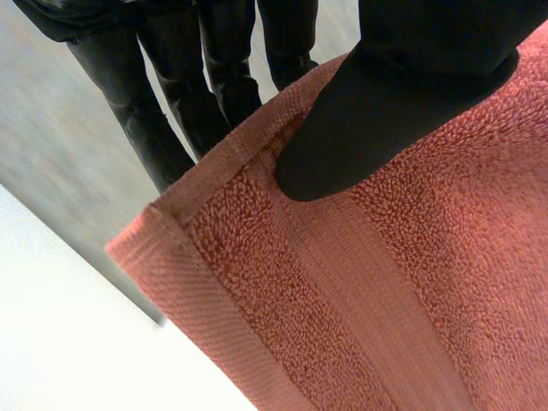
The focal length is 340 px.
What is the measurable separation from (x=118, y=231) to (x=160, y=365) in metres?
0.286

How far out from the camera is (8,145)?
24.65 inches

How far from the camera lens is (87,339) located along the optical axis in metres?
0.529

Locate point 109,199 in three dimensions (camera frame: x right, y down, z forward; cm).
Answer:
(-34.2, -1.7, 69.1)

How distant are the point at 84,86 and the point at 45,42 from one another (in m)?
0.093

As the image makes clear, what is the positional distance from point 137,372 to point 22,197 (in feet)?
1.329

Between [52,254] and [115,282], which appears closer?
[52,254]

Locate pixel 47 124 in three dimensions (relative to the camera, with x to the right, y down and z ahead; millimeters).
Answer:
(-434, -160, 636)

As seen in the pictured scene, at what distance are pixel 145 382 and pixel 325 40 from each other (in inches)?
29.97

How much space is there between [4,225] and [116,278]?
0.770ft

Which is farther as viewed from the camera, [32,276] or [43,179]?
[43,179]

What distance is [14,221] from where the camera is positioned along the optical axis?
58.8 centimetres

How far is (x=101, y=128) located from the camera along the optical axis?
661 mm

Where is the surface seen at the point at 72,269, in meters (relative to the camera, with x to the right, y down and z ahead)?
(-0.383, 0.115, 0.631)

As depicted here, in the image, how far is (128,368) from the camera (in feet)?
1.813

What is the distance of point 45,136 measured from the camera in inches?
25.17

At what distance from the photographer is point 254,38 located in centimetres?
70.0

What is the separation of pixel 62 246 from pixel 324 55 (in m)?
0.681

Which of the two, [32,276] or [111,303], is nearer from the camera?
[32,276]

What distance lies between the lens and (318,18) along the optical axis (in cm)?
72.6

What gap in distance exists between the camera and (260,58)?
0.710m
